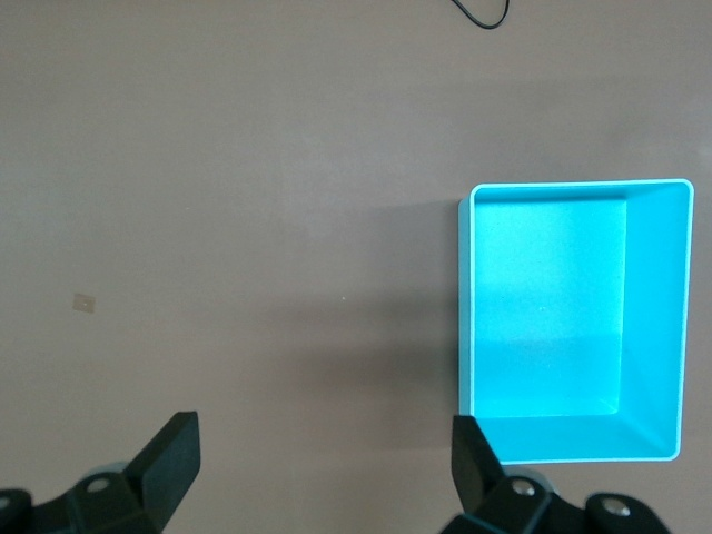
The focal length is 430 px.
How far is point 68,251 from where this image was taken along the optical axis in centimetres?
57.5

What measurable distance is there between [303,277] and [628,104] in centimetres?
47.6

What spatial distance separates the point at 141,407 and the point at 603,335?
0.642 m

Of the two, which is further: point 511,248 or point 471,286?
point 511,248

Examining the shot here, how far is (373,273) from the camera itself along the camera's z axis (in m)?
0.573

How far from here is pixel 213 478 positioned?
1.986ft

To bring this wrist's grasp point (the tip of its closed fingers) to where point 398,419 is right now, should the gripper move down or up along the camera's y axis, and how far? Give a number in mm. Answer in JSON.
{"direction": "down", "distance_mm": 149}

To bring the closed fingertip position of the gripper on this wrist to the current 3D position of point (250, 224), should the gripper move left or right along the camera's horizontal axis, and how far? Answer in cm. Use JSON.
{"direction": "left", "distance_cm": 13.2}

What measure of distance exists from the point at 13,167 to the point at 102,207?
128 millimetres

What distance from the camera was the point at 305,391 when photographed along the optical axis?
1.938 ft

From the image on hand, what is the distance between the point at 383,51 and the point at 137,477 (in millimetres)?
552

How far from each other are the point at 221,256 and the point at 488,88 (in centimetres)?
41.0

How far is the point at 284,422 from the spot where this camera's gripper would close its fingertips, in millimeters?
467

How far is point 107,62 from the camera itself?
1.803ft

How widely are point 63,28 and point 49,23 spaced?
0.061ft

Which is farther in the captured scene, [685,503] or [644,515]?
[685,503]

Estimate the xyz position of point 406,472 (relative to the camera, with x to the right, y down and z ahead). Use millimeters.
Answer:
(67, 285, 601)

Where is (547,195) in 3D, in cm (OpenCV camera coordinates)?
(23.1, -9.0, 52.4)

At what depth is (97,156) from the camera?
0.562 metres

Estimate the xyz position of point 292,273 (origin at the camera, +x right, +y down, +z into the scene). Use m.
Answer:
(-0.089, 0.006, 0.574)

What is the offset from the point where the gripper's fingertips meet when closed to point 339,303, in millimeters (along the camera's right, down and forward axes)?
(-15, -14, 414)

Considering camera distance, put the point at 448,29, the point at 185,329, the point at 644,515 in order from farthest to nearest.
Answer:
the point at 185,329 > the point at 448,29 > the point at 644,515

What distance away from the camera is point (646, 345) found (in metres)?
0.527

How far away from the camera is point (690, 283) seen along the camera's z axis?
1.862ft

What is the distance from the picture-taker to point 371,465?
0.600m

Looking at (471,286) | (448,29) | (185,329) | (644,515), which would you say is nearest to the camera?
(644,515)

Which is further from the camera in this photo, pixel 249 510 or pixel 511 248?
pixel 249 510
